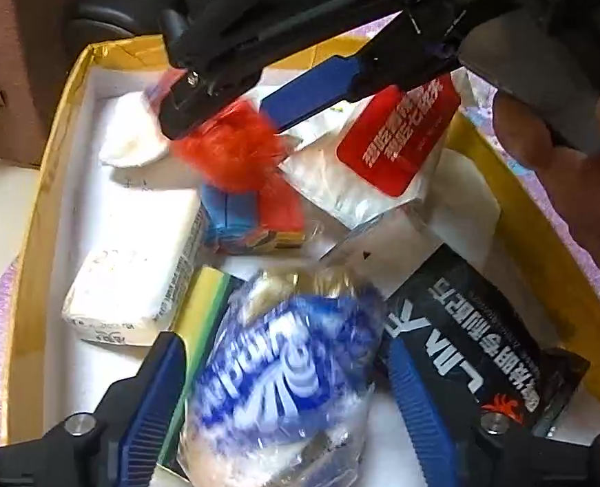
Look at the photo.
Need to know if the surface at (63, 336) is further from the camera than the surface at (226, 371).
Yes
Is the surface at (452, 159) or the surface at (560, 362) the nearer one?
The surface at (560, 362)
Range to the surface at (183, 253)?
Approx. 16 centimetres
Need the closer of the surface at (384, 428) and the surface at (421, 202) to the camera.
The surface at (384, 428)
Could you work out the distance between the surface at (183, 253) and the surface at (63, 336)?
Approx. 6 centimetres
